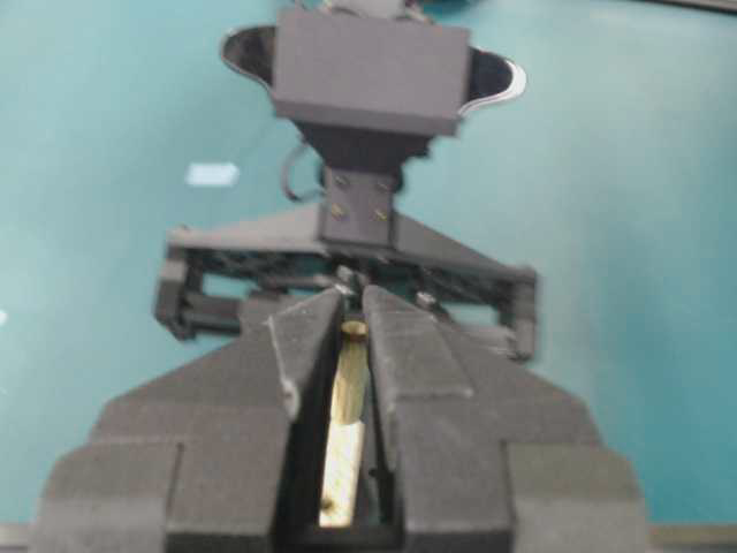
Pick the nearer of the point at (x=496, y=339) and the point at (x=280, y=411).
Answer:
point at (x=280, y=411)
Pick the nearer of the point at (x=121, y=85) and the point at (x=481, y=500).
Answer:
point at (x=481, y=500)
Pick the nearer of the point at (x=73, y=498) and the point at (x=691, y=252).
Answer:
point at (x=73, y=498)
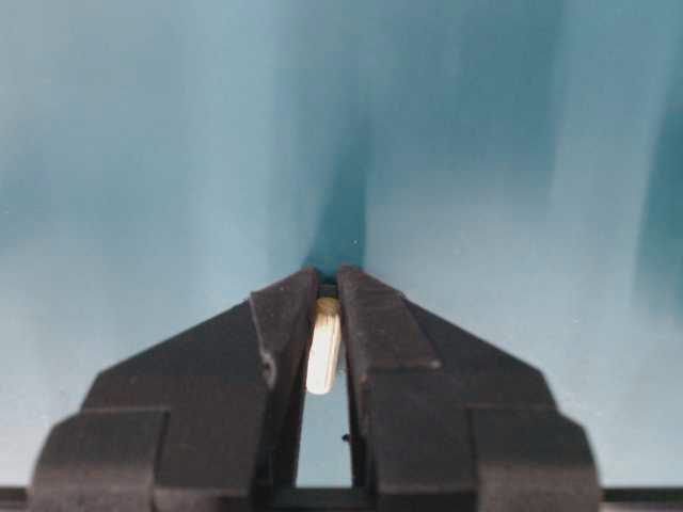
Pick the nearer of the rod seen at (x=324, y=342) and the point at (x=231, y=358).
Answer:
point at (x=231, y=358)
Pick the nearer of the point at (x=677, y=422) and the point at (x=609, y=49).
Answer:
point at (x=609, y=49)
